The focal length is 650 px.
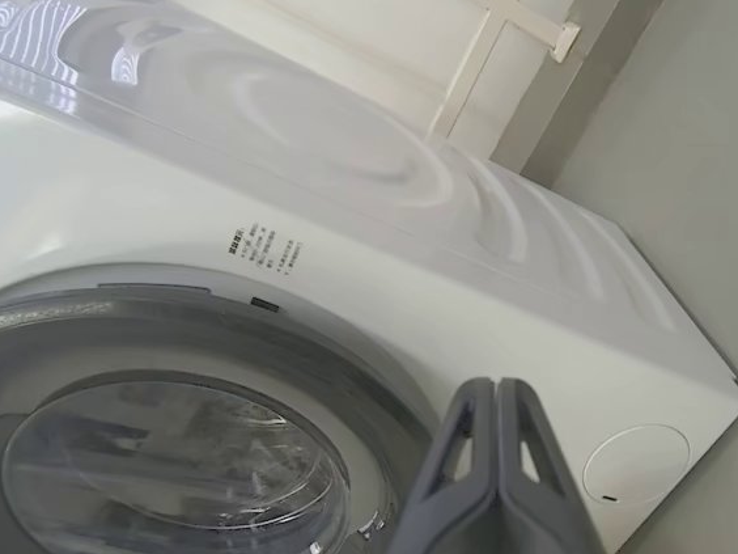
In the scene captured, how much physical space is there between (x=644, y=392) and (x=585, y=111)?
2.363 feet

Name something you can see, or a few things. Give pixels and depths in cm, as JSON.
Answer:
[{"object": "white front-loading washing machine", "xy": [165, 203], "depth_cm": 45.2}]

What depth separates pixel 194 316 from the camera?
439 millimetres

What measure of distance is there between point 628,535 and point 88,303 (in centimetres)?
53.0

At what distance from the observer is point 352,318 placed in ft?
1.642

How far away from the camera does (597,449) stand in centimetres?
56.5

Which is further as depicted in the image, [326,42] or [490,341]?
[326,42]

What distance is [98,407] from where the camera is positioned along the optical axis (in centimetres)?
55.6

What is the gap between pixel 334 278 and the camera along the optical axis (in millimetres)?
482

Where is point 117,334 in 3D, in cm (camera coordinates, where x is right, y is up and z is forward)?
(-16.4, -3.9, 45.7)

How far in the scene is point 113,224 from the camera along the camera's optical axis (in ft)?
1.509

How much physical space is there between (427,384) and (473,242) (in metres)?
0.125

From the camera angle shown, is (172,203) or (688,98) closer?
(172,203)

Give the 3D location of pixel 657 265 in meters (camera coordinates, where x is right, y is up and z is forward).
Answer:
(0.373, 0.015, 0.789)

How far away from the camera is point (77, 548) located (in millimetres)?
636

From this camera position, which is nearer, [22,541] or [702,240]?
[22,541]

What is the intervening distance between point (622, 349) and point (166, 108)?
396mm

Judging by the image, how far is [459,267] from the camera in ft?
1.631
